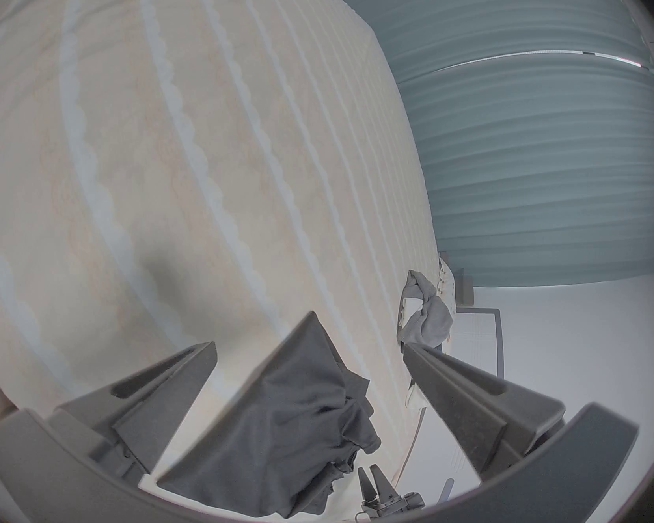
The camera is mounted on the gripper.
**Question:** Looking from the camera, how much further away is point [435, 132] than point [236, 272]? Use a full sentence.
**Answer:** The distance from the camera to point [435, 132] minus the distance to point [236, 272] comes out to 97.1 cm.

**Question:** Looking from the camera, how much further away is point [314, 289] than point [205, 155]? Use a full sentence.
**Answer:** The distance from the camera to point [314, 289] minus the distance to point [205, 155] comes out to 11.0 cm.

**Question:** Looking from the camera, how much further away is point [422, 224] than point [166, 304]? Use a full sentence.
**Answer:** The distance from the camera to point [422, 224] minus the distance to point [166, 304] comes out to 75.3 cm.

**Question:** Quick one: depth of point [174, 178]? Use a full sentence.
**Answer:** The camera is separated from point [174, 178] by 11.5 cm.

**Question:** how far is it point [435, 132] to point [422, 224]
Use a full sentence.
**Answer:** distance from point [435, 132] to point [422, 224] is roughly 79.9 cm

